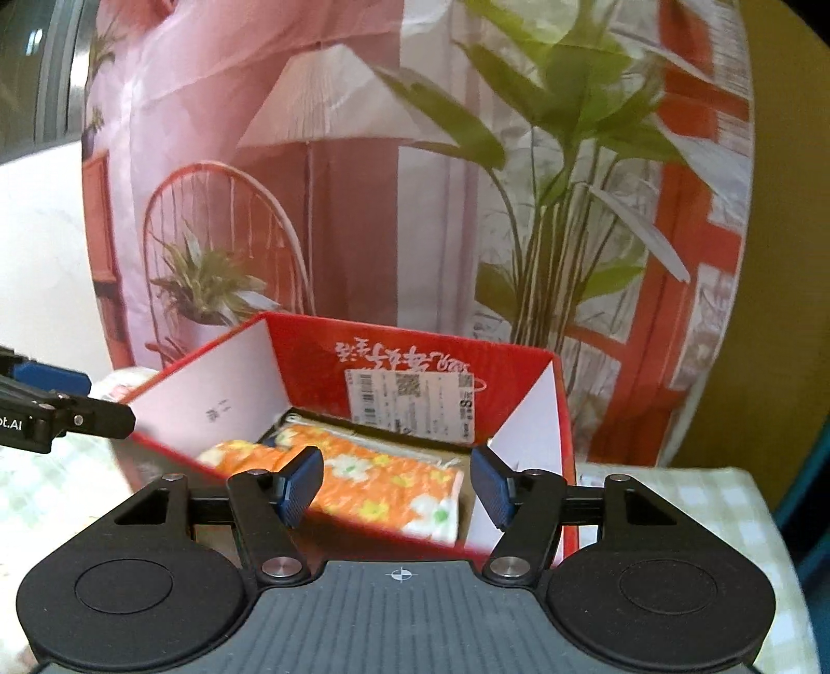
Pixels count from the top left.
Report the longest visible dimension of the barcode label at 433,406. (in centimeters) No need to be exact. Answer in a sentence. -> The true length of the barcode label at 433,406, not its pixel size, is 13 centimeters.
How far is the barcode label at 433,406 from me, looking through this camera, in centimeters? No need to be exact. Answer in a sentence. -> The distance from the camera to the barcode label at 433,406 is 39 centimeters.
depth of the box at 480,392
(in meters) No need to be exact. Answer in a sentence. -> Along the camera's viewing axis, the box at 480,392 is 0.37 meters out.
